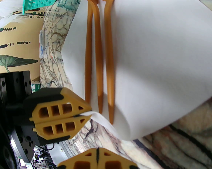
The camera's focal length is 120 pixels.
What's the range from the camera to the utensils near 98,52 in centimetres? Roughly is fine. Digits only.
13
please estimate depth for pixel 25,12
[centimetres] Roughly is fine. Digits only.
45
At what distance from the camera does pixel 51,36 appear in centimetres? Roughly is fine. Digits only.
33
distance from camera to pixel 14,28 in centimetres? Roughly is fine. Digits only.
44
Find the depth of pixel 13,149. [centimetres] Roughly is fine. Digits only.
9
